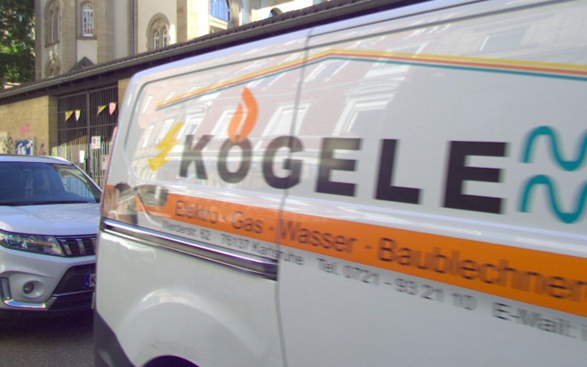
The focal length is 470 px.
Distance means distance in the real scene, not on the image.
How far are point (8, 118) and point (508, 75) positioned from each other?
15892 mm

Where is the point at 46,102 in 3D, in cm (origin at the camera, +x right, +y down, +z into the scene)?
(-685, -218, 1233)

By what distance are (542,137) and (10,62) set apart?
31115 millimetres

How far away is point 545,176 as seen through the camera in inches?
42.6

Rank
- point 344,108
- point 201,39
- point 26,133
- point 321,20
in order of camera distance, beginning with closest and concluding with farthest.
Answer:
point 321,20
point 344,108
point 201,39
point 26,133

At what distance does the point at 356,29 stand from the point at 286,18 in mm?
275

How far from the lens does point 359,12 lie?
5.10 feet

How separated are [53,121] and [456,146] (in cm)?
1338

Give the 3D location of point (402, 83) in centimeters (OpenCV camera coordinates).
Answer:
(31, -28, 135)

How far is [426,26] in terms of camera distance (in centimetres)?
133

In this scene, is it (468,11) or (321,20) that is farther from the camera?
(321,20)

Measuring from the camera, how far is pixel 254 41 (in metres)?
1.46

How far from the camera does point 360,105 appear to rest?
46.6 inches

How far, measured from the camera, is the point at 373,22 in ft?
4.13

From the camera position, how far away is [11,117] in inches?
541

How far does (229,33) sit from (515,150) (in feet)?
3.07

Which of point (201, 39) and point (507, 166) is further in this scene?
point (201, 39)

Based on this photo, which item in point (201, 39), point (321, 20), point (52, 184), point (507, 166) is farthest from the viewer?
point (52, 184)

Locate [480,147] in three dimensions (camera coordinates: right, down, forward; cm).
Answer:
(46, -9, 119)

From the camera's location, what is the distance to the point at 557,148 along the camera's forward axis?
1.06m

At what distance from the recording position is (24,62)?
2725 centimetres

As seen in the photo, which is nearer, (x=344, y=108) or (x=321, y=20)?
(x=321, y=20)

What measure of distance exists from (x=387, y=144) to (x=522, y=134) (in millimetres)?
309
